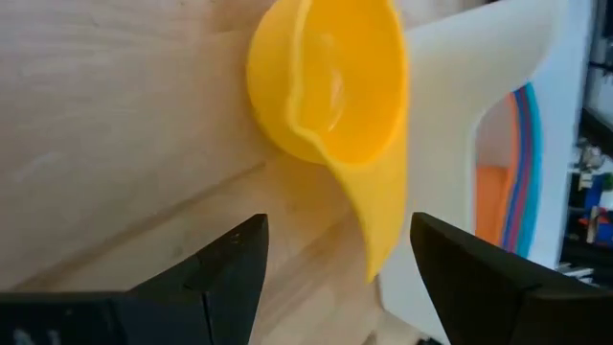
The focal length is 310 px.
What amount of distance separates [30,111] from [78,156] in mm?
13

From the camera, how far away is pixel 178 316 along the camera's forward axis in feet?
0.17

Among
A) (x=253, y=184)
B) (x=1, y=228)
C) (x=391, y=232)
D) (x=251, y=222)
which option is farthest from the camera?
(x=391, y=232)

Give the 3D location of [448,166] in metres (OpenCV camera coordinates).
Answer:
(0.061, -0.004, 0.135)

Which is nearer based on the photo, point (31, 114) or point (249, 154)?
point (31, 114)

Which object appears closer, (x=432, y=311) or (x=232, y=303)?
(x=232, y=303)

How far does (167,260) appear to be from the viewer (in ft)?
0.31

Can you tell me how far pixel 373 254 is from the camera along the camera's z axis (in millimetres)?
139

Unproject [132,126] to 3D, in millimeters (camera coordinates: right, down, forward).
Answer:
(-47, -13, 83)

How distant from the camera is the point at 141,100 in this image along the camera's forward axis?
84mm

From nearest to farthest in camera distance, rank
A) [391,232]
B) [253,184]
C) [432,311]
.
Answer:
1. [253,184]
2. [391,232]
3. [432,311]

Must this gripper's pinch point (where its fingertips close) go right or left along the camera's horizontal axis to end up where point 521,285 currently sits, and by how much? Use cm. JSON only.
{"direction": "right", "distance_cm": 3.0}

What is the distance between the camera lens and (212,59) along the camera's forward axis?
0.320 ft

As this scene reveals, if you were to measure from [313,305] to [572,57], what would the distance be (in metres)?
0.21

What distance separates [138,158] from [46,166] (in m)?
0.02

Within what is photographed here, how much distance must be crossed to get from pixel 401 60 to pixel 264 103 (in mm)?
58

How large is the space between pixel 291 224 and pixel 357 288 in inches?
3.01

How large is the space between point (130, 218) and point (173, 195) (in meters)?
0.01

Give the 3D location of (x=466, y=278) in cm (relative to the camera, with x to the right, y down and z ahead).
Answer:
(3.7, 2.4, 7.3)

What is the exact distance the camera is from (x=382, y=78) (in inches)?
4.82

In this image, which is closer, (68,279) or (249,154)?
(68,279)

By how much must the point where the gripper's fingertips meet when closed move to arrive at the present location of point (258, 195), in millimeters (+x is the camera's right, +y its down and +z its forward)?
(-29, -11, 9)

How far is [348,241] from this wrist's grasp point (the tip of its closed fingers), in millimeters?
63

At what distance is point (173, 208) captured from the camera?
94 mm

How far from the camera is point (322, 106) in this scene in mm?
124

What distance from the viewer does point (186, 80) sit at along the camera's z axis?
0.302 ft

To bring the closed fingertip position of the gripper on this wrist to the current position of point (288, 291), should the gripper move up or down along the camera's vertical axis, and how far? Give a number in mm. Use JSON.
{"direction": "down", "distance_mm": 33}
